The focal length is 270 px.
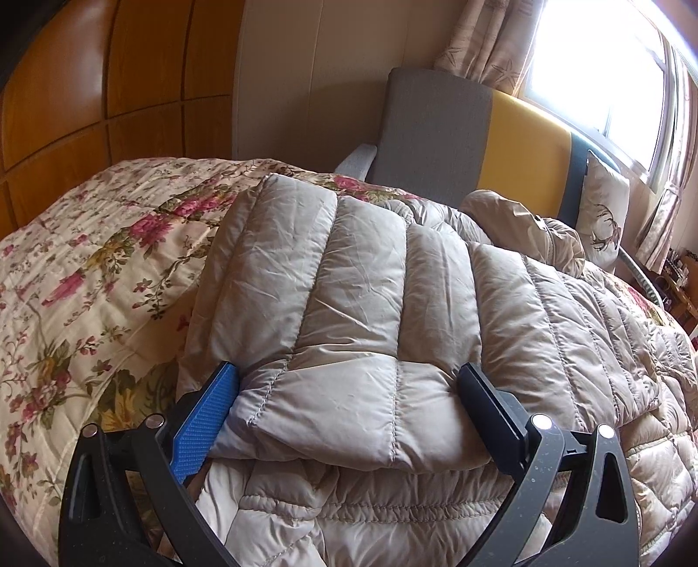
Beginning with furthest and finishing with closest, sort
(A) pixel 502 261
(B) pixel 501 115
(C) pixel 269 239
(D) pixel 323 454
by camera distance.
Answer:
1. (B) pixel 501 115
2. (A) pixel 502 261
3. (C) pixel 269 239
4. (D) pixel 323 454

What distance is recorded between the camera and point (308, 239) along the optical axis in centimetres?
12.8

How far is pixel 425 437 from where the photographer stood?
80mm

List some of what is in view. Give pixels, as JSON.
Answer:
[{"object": "floral quilted bedspread", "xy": [87, 270]}]

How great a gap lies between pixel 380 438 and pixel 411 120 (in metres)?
0.981

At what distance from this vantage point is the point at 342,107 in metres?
1.000

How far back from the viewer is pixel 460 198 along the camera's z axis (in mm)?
870

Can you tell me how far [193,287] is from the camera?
182mm

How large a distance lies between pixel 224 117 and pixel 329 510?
1.497 metres

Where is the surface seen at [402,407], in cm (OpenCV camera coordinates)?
(1.9, 4.1, 8.9)

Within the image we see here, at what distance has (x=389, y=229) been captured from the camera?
0.482 ft

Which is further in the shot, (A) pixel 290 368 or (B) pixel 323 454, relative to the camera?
(A) pixel 290 368

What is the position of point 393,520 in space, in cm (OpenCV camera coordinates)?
(1.8, 9.7, 8.3)

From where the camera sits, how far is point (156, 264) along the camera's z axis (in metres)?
0.196

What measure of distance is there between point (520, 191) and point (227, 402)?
107.3cm

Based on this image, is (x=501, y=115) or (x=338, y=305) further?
(x=501, y=115)

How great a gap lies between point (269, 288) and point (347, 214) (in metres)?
0.062

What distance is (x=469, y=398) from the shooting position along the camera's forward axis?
0.297ft
